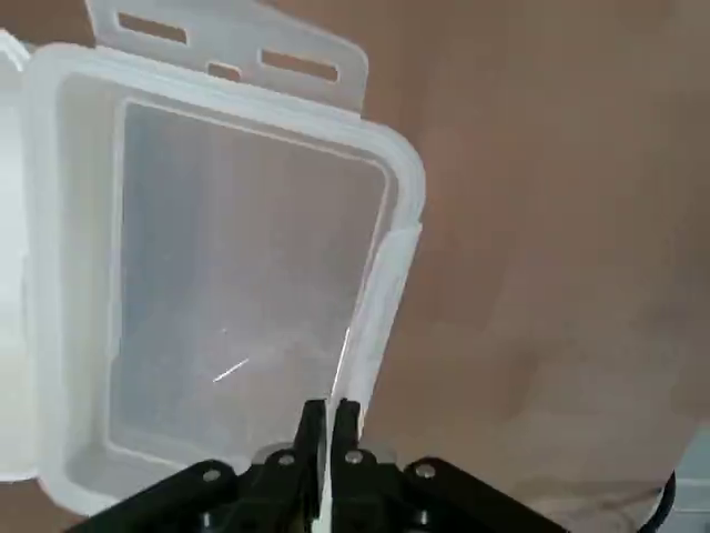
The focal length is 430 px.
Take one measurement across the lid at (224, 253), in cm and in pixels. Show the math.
Actual span ≈ 18.6 cm
Edge pixels: (30, 258), (412, 250)
Apparent span = √((412 - 30)² + (258 - 250)²) = 382 px
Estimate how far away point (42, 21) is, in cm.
24.2
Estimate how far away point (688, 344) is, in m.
0.400
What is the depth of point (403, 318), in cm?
34.6
